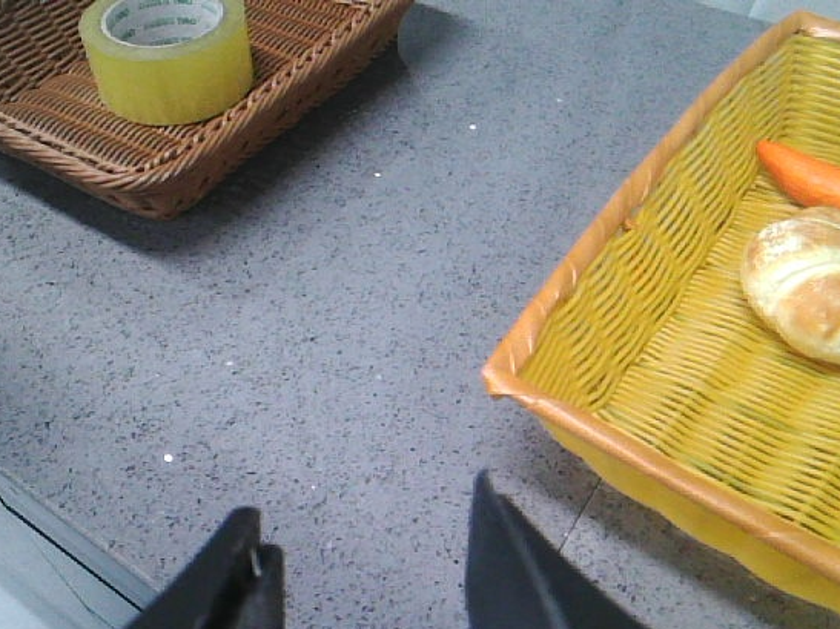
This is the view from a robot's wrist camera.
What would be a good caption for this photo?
Two woven baskets sit on a speckled grey surface, one holding a roll of tape and the other a bread roll and a carrot.
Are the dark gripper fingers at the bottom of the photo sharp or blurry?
They are blurry.
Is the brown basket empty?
No, it holds a tape roll.
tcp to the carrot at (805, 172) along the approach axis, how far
0.361 m
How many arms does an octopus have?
Eight arms.
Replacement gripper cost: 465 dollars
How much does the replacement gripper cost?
The replacement gripper costs 465 dollars.
